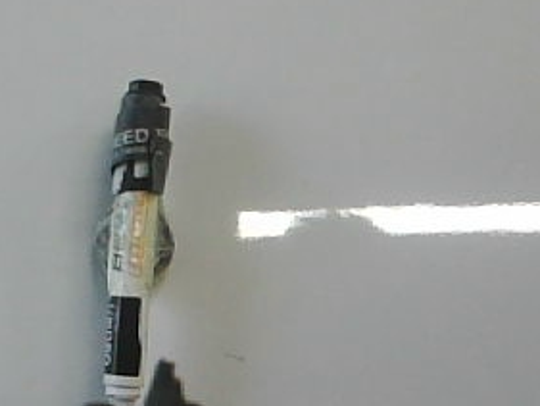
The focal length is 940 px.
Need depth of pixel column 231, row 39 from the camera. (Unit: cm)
37.4 cm

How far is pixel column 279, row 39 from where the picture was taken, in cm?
37.6 cm

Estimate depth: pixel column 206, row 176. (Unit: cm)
36.7 cm

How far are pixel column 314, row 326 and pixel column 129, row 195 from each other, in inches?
3.4 in

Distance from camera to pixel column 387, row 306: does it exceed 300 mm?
yes

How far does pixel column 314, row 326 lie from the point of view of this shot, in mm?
363 mm

